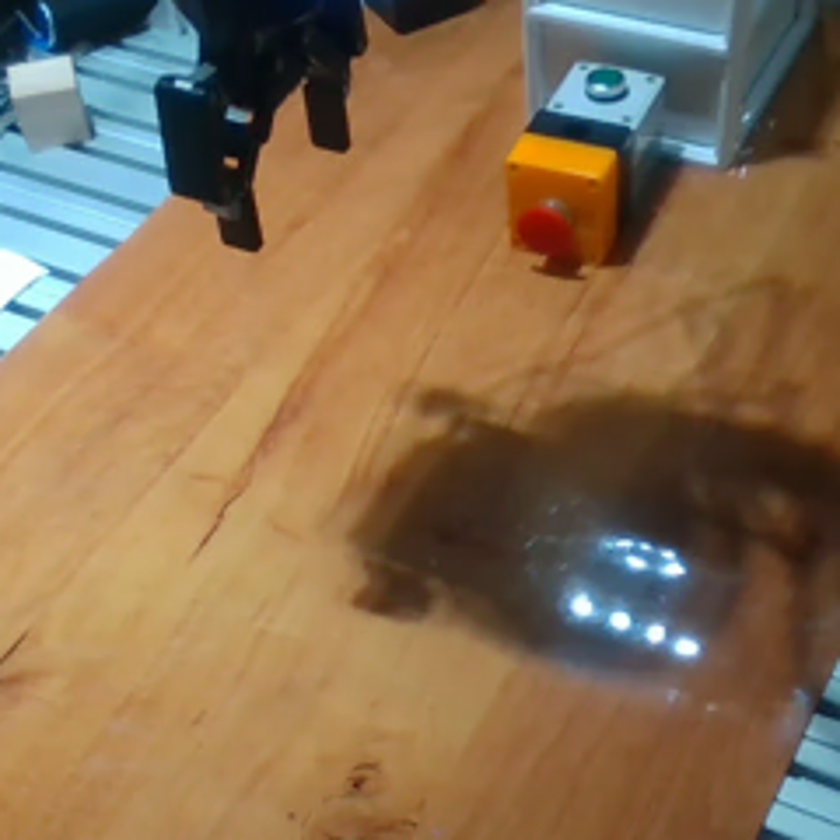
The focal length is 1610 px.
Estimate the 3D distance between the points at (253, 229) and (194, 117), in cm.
8.0
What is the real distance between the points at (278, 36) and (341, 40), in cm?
7.9
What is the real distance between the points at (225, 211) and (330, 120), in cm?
9.7
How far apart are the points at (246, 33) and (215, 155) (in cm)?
5.7
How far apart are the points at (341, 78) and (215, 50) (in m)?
0.103
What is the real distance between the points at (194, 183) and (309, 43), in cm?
8.9
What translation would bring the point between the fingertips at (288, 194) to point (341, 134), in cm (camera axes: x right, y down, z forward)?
2.6, -3.5, 1.4
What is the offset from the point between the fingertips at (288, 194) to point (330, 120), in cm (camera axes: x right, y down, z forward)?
2.1, -4.1, 1.1
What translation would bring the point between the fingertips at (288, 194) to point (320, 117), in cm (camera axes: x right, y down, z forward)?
1.5, -4.3, 1.2
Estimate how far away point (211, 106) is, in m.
0.726
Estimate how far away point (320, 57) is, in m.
0.791
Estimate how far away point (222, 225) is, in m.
0.792
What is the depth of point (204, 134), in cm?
73.1
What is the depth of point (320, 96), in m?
0.840
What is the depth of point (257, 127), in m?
0.761
